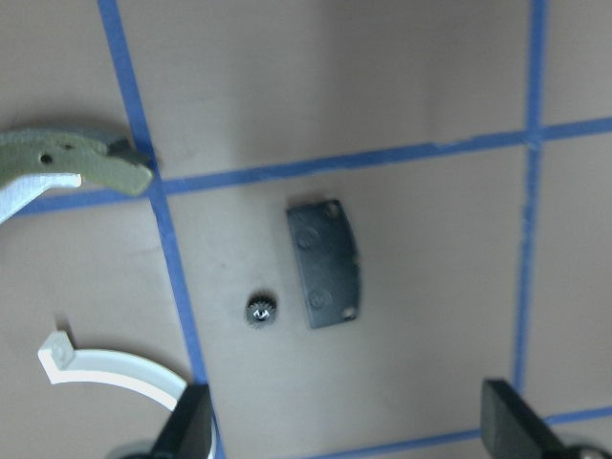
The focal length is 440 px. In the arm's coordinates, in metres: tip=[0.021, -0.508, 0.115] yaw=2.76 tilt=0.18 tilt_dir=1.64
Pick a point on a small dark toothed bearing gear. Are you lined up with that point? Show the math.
Small dark toothed bearing gear: at (262, 305)
Where the gripper would land: (312, 264)
Offset right in the image ≈ -0.033 m
Offset up in the image ≈ -0.030 m
Image right, in the arm's axes = (cos(yaw), sin(yaw)) = (cos(2.76), sin(2.76)) = (-0.928, 0.372)
Image up, in the arm's axes = (-sin(yaw), cos(yaw)) = (-0.372, -0.928)
Move = offset right * image right + offset up * image up = -0.033 * (-0.928, 0.372) + (-0.030) * (-0.372, -0.928) = (0.042, 0.016) m
Target = tip + move = (0.021, -0.508) + (0.042, 0.016) = (0.063, -0.492) m
Distance to move = sqrt(0.042^2 + 0.016^2) = 0.045 m
Lined up (within 0.02 m)? 0.045 >= 0.02, so no
